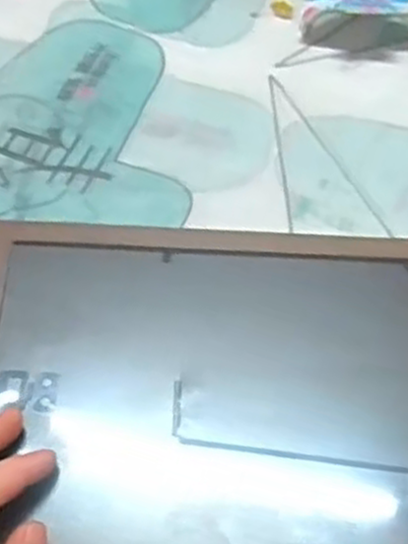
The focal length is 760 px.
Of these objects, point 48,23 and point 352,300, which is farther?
point 48,23

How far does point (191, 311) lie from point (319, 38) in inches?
11.02

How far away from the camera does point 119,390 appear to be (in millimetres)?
361

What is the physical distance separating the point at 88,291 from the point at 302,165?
7.25 inches

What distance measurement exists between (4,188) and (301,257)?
0.192 metres

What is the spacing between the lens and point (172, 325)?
1.244ft

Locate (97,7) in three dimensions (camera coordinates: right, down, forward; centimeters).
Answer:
(-7.8, -18.8, 58.4)

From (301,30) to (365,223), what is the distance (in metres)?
0.181

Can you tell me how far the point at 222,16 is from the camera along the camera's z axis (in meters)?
0.586

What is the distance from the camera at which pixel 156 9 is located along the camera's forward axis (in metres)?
0.586

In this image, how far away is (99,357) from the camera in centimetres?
36.6

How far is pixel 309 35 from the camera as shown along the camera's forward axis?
1.888ft

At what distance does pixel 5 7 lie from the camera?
1.898ft

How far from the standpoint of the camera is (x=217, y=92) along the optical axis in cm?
53.4

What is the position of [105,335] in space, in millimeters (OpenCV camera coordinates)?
(-48, 31, 371)

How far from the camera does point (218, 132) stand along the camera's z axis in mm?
510

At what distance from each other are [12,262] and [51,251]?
0.79 inches

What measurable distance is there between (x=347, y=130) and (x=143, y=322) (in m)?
0.221

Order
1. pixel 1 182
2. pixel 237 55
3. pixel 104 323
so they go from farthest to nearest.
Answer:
pixel 237 55
pixel 1 182
pixel 104 323

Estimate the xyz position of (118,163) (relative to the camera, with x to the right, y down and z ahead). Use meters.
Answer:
(-0.054, -0.067, 0.492)

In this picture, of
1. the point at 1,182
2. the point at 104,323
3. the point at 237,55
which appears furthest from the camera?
the point at 237,55

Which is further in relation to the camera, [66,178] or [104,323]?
[66,178]
